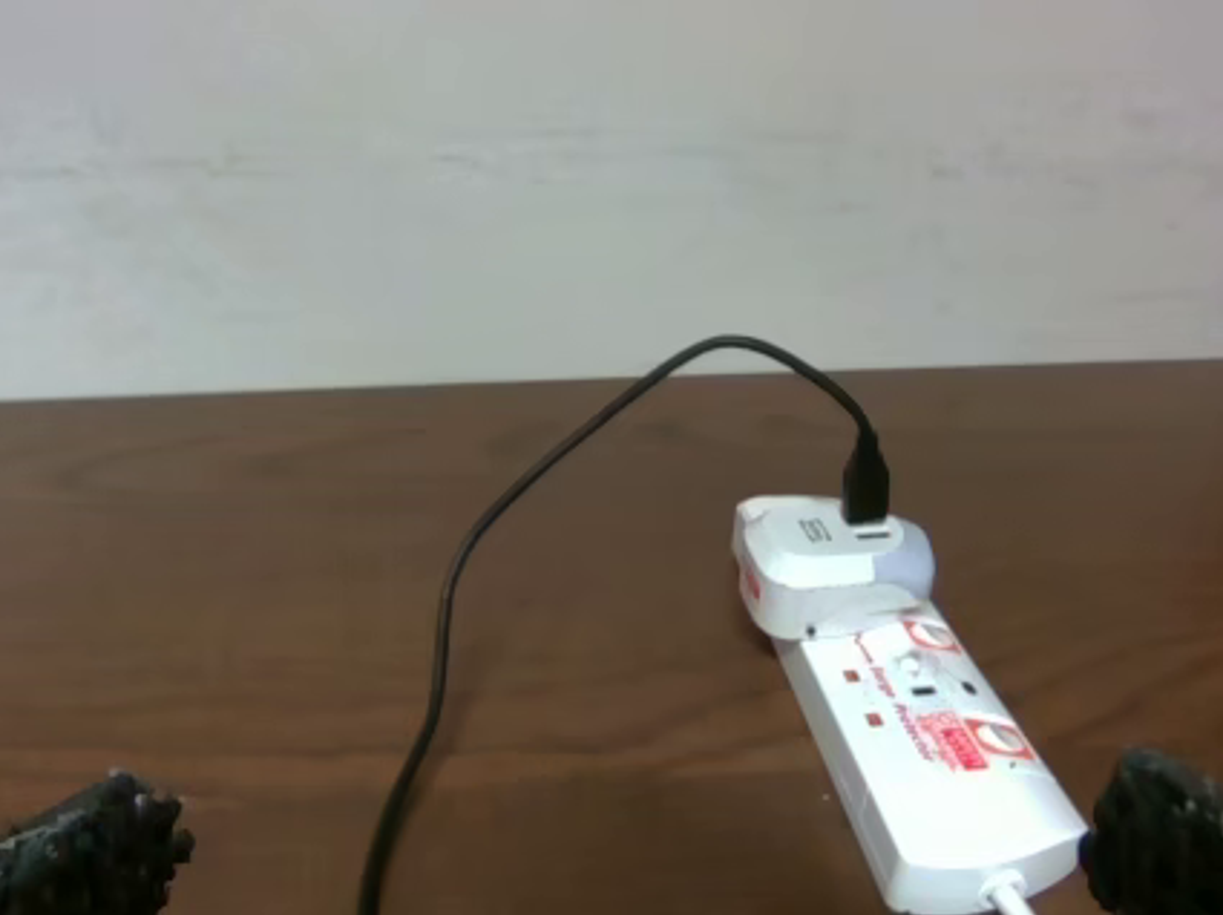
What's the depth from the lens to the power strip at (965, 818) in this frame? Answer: 0.278 m
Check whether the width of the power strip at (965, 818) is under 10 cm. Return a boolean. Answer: true
